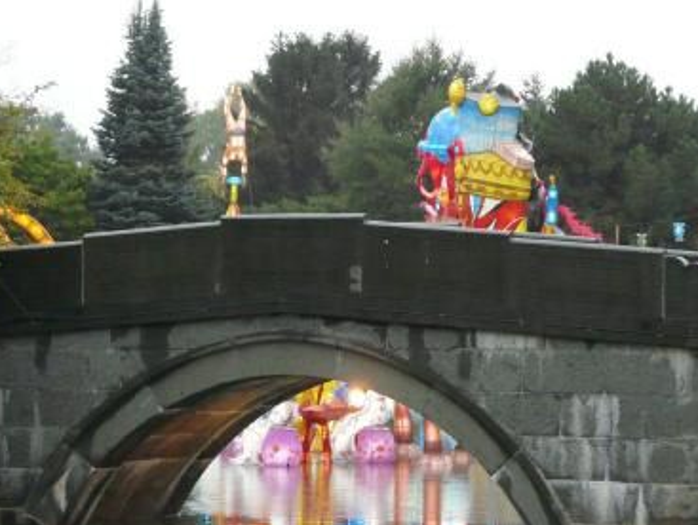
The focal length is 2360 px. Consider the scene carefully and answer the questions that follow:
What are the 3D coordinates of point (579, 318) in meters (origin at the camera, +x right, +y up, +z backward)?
(2.22, -0.54, -22.75)

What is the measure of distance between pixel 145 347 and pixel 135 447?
144cm

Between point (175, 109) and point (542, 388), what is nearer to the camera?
point (542, 388)

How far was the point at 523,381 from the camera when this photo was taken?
23.0m

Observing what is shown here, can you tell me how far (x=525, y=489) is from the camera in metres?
23.1

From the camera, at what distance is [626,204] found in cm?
7076

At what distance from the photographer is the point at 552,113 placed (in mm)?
73733

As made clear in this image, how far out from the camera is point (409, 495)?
36731 millimetres

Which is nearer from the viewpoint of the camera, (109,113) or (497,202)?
(497,202)

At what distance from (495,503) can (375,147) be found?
44.5m

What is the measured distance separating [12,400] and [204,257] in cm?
274

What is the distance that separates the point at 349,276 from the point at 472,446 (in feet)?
6.94

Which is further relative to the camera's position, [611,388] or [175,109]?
[175,109]

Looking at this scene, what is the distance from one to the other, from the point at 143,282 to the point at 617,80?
51389 millimetres

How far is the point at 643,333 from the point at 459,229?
2.26 metres

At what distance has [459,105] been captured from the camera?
167ft

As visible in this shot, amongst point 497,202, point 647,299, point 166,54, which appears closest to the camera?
point 647,299

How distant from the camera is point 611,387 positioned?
22.7m

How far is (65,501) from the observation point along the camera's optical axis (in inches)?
988

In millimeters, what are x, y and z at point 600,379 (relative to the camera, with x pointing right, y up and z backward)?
(2415, -1125, -22712)

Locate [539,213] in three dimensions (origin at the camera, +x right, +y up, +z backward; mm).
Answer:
(4235, 1080, -52634)

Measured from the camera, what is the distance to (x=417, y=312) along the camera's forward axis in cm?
2329

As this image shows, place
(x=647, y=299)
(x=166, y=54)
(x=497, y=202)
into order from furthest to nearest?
1. (x=166, y=54)
2. (x=497, y=202)
3. (x=647, y=299)
